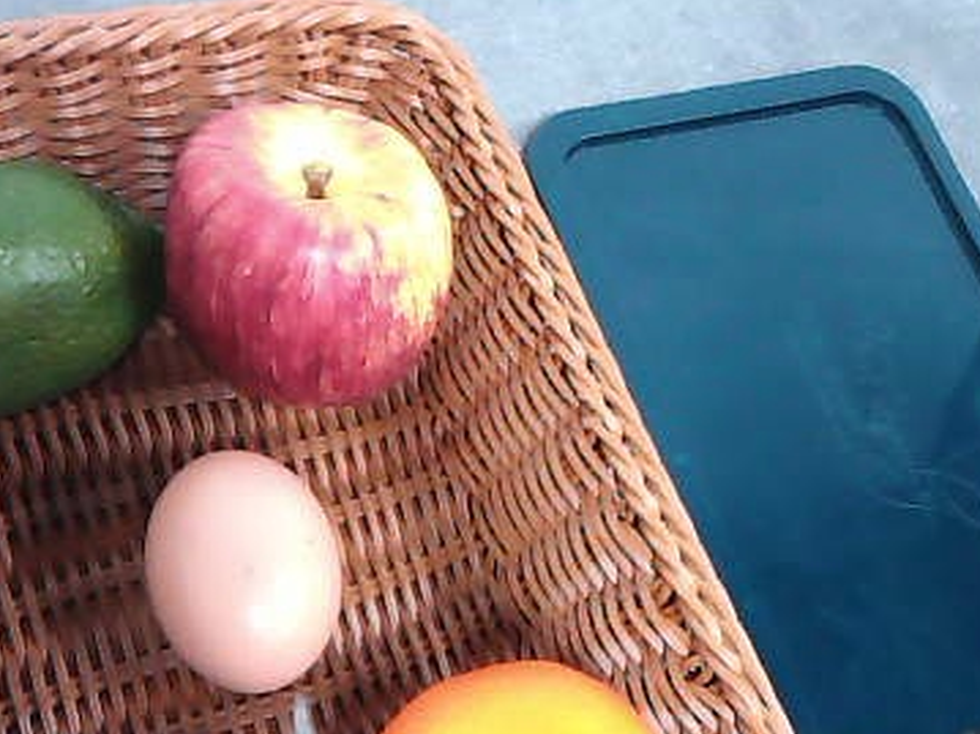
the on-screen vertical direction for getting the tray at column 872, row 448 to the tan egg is down
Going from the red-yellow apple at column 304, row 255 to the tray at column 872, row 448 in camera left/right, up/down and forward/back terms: 153 mm right, 43 mm down and 122 mm forward.
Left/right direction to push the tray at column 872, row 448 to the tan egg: left.
